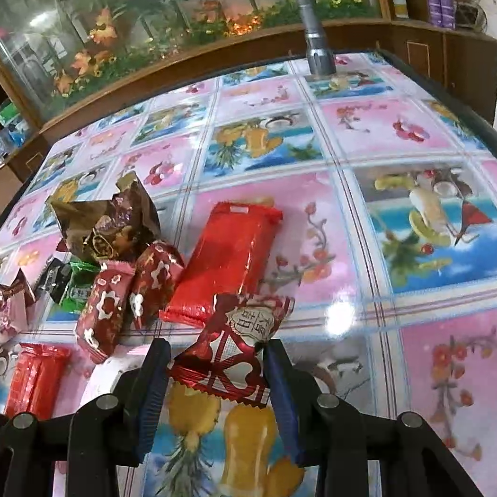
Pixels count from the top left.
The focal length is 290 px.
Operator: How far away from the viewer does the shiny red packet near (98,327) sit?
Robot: 7.3 inches.
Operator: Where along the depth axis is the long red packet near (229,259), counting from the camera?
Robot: 7.5 inches.
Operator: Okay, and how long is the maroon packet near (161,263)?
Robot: 2.4 inches.
